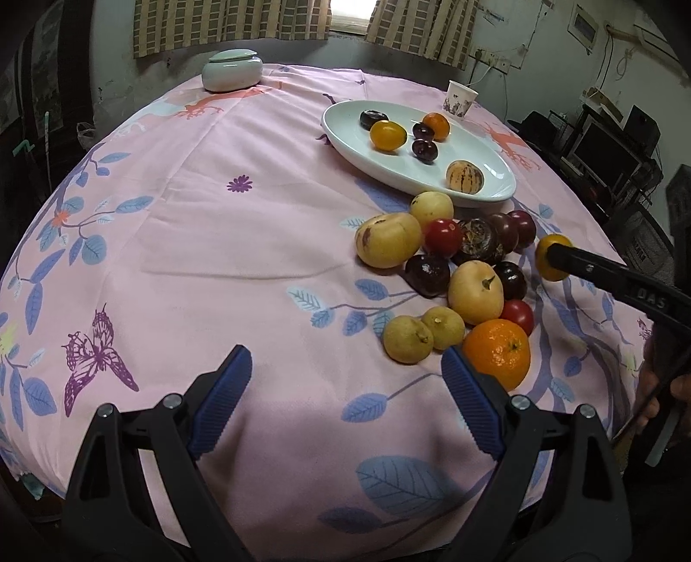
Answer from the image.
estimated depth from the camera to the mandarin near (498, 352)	4.8 inches.
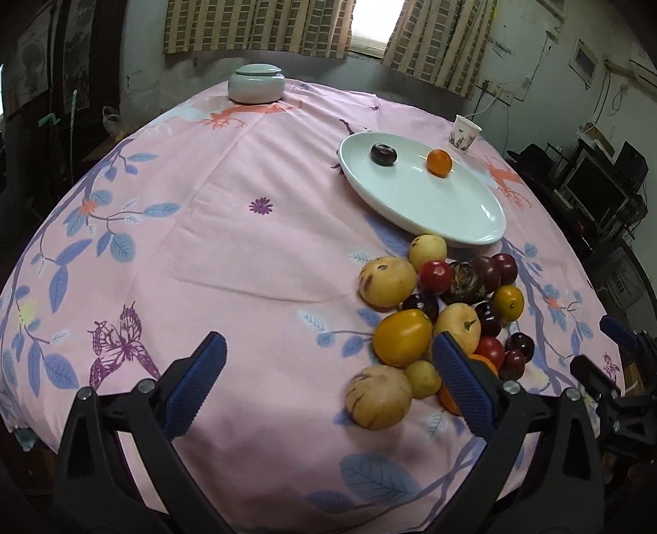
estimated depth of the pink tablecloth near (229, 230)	8.9 inches.
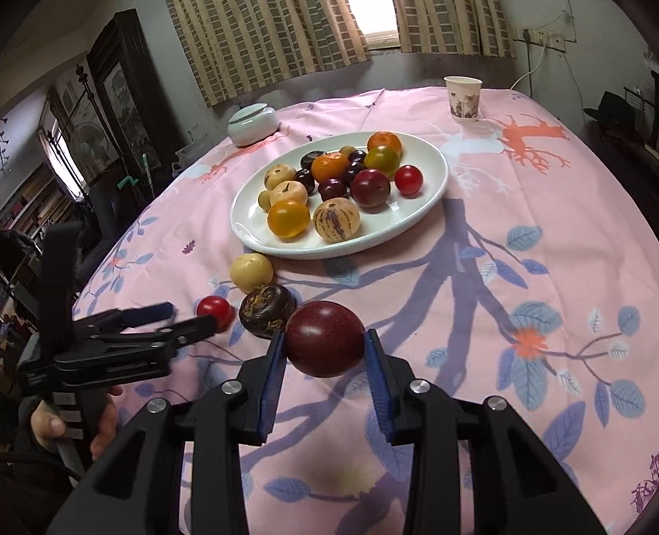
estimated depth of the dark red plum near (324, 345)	4.4 inches.
